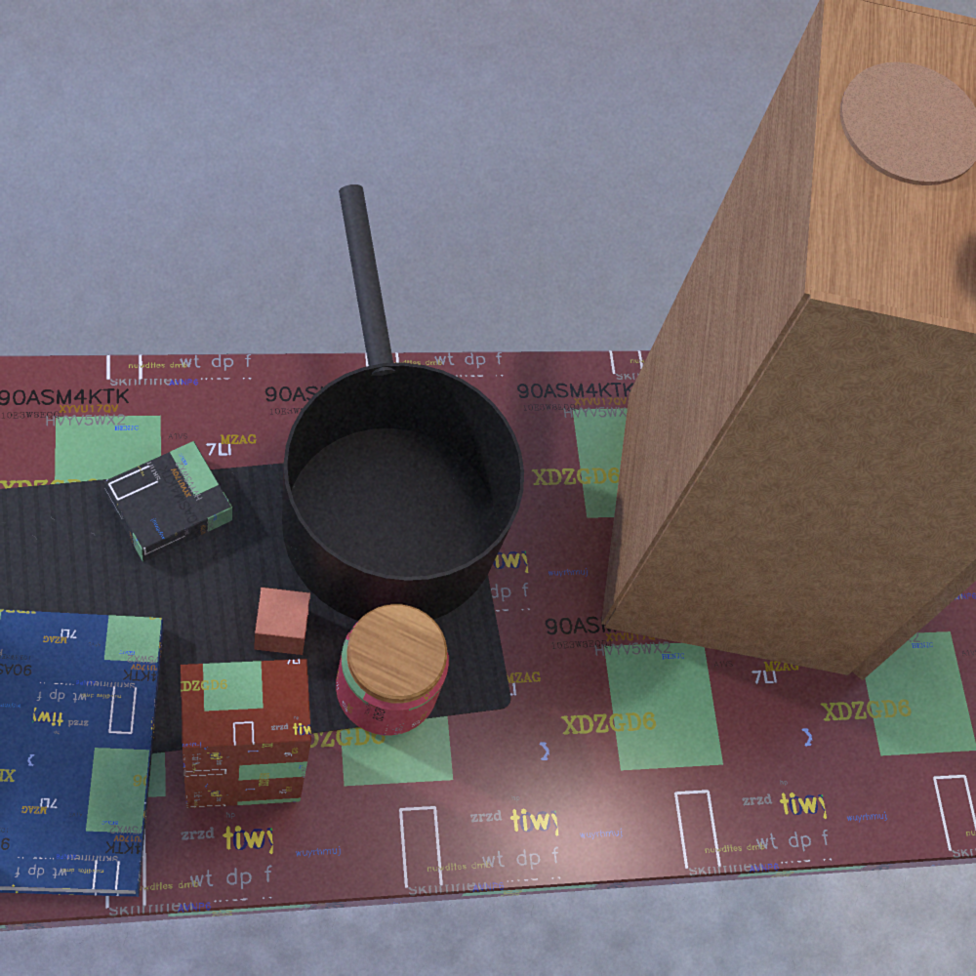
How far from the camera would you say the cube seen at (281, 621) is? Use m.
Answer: 1.33 m
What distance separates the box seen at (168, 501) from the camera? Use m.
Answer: 1.37 m
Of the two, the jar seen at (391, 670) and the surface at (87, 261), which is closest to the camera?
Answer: the jar seen at (391, 670)
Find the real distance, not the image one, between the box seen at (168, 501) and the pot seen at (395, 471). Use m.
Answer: 0.21 m
